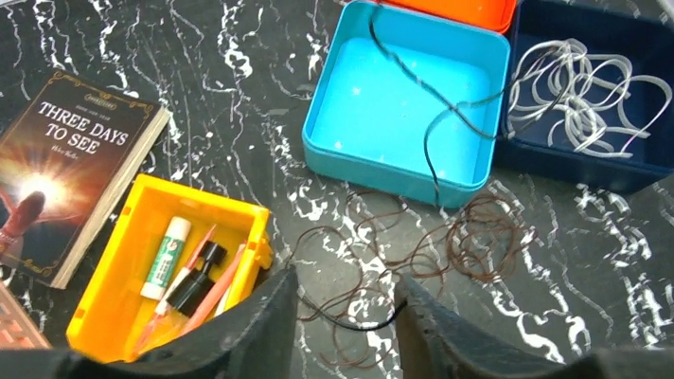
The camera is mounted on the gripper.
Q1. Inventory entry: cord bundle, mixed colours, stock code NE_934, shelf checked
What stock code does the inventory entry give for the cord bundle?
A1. The stock code given for the cord bundle is NE_934.

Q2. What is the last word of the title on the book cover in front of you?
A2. See

Q3. What direction, left or right, puts the gripper in line with the turquoise box seen at (391, 175)?
A3. right

Q4. The dark blue box seen at (599, 171): still ahead of the fingertips after they advance 100 millimetres in the direction they face? Answer yes or no.
A4. yes

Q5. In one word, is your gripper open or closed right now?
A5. Open

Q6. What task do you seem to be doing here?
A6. I seem to be sorting cords or strings by colour into separate boxes.

